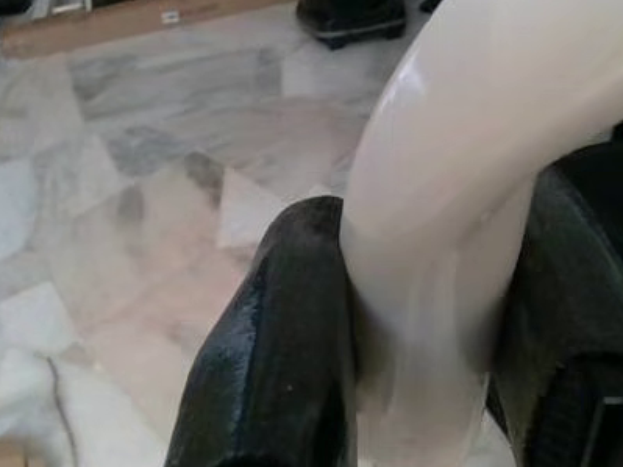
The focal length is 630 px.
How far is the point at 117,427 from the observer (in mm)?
954

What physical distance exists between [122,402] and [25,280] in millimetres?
363

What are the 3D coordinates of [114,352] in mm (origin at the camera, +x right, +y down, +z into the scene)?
(-317, 191, 1050)

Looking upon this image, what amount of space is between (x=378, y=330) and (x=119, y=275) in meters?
1.157

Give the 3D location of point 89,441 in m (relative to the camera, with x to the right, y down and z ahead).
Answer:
(-0.318, 0.298, 0.943)

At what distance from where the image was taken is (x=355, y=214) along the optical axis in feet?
0.221

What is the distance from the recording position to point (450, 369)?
0.256 ft

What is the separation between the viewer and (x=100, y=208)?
4.321 ft

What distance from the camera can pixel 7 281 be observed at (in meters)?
1.195

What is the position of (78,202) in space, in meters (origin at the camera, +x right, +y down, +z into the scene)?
(-0.486, -0.067, 1.342)

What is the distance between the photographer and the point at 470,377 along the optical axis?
0.082 meters

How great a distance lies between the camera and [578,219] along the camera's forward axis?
0.073 meters

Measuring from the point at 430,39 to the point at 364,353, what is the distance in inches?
1.53

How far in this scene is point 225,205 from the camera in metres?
1.278

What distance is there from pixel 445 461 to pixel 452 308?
0.049 m

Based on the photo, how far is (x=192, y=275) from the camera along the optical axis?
1.151 metres

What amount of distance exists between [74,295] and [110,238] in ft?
0.483
